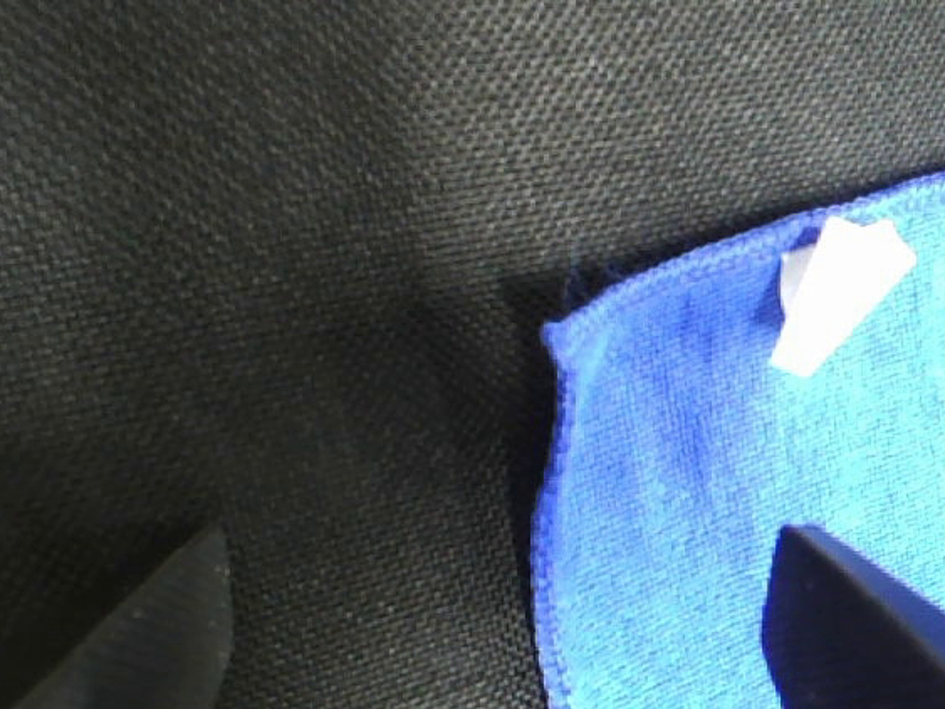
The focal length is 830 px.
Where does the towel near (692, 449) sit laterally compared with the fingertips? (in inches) The arm's lateral step to align the jaws with the towel near (692, 449) is 1.4 inches right.
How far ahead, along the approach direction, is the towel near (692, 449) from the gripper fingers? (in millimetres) The towel near (692, 449) lies ahead of the gripper tips, along the gripper axis, by 33 millimetres.
